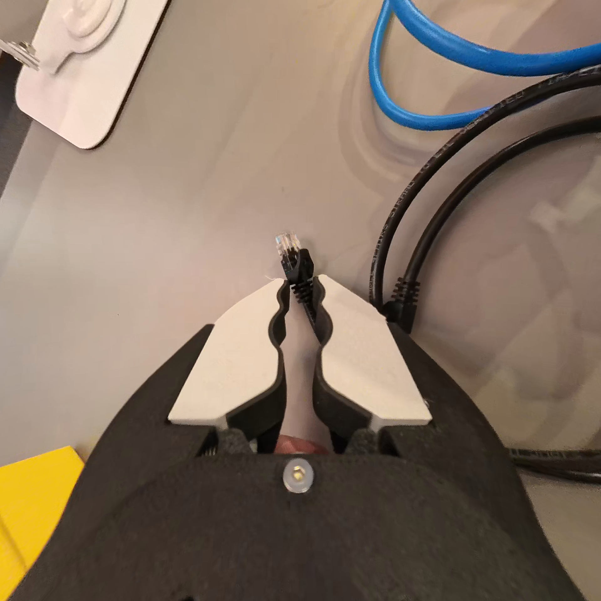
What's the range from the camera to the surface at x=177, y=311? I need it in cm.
Roughly 17.9 centimetres.
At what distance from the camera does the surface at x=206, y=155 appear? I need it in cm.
Roughly 18.0 centimetres.
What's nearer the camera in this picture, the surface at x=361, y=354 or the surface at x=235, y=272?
The surface at x=361, y=354.
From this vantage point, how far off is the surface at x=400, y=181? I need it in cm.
Roughly 13.4 centimetres.
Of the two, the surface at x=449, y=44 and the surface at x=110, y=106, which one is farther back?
The surface at x=110, y=106.
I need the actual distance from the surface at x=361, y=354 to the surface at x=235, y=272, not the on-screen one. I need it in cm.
Roughly 11.1 centimetres.
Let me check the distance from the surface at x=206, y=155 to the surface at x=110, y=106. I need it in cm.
Roughly 11.5 centimetres.
